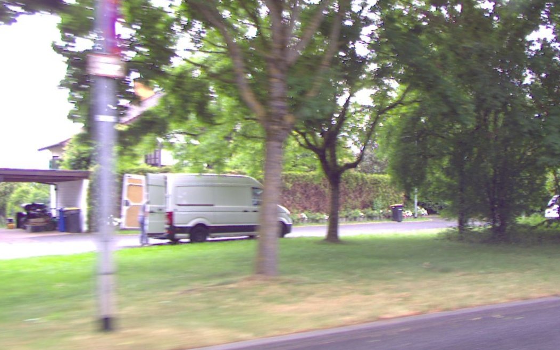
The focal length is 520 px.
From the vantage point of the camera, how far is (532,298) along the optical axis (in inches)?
265

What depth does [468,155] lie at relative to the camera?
1554 cm

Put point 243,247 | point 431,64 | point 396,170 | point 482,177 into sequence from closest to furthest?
point 431,64, point 243,247, point 482,177, point 396,170

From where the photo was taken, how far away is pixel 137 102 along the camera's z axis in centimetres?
960

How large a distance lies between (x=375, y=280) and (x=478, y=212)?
32.3 ft

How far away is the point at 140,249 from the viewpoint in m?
13.4

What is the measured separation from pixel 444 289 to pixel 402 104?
11.8 m

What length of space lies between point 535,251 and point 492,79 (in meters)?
4.08

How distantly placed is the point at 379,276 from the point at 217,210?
11.5 meters

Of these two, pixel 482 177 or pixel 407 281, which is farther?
pixel 482 177

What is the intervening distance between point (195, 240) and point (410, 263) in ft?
28.9

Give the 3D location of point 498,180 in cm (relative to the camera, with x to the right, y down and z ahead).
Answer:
(681, 16, 1633)

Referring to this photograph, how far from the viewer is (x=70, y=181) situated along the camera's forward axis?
24723 millimetres

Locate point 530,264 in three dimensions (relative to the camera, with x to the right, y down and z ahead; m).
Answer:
(4.69, 1.60, 9.77)

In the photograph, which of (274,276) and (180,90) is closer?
(274,276)

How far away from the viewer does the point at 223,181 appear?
19444 mm

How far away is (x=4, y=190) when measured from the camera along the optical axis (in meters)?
39.7

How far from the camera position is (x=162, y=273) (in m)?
8.69

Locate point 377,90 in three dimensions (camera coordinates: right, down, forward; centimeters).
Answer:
(289, -241, 1562)

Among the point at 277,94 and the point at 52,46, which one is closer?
the point at 277,94

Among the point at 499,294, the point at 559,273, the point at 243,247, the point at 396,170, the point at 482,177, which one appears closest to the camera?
the point at 499,294

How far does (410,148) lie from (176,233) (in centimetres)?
855

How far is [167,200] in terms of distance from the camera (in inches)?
710
